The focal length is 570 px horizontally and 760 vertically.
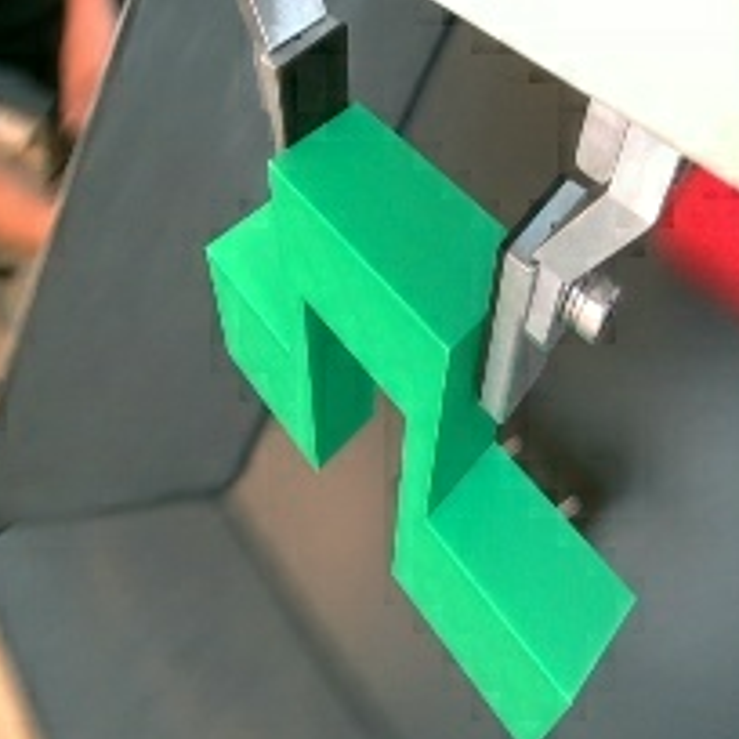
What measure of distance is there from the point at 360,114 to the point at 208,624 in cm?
41.6

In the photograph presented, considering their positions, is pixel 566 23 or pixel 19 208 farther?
pixel 19 208

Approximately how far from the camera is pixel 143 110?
43.6 cm

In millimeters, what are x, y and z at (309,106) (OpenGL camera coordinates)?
(-16, 52, -152)

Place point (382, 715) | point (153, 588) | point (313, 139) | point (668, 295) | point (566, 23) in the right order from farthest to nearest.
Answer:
point (153, 588)
point (382, 715)
point (668, 295)
point (313, 139)
point (566, 23)

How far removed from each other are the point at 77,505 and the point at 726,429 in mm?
536

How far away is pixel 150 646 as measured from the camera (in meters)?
0.474

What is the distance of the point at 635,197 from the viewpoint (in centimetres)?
9.5

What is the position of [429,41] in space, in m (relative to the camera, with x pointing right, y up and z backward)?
(0.048, 0.195, -0.456)

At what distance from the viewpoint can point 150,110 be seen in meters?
0.438

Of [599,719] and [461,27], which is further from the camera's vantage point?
[461,27]

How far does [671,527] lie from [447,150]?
0.264 m

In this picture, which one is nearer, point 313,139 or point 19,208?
point 313,139

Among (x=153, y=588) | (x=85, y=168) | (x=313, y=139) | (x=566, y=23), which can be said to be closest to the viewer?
(x=566, y=23)

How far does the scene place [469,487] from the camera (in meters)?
0.163

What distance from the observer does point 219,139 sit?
1.503ft

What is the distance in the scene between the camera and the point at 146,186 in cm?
45.4

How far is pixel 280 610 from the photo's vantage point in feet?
1.616

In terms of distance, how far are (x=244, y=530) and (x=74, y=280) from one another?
219 mm

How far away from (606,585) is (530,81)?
345 mm

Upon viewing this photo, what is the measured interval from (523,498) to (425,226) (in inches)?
2.63

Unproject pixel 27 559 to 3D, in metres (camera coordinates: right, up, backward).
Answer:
(-0.311, -0.130, -0.506)

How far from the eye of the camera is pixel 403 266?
130 mm
